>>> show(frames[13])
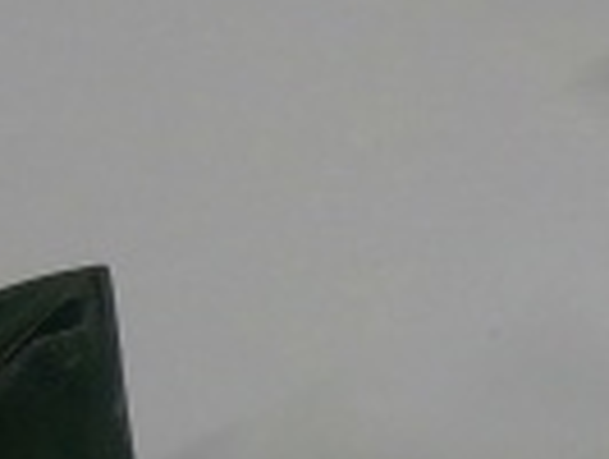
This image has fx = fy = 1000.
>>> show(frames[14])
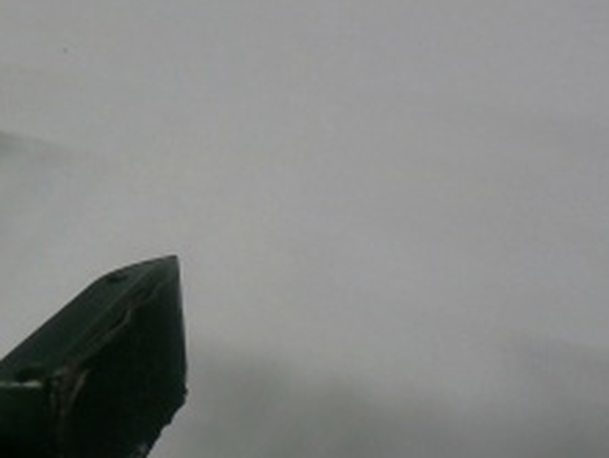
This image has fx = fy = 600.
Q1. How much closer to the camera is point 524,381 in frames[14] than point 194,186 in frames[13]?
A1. 64 millimeters

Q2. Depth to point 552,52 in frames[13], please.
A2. approx. 225 millimeters

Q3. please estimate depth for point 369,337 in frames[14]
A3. approx. 145 millimeters

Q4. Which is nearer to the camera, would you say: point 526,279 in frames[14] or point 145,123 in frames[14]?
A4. point 526,279 in frames[14]

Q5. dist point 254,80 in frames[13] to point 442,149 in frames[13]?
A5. approx. 46 millimeters

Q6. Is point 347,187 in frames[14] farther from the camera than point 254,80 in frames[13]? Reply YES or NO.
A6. NO

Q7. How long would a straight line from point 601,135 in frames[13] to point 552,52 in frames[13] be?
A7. approx. 32 millimeters

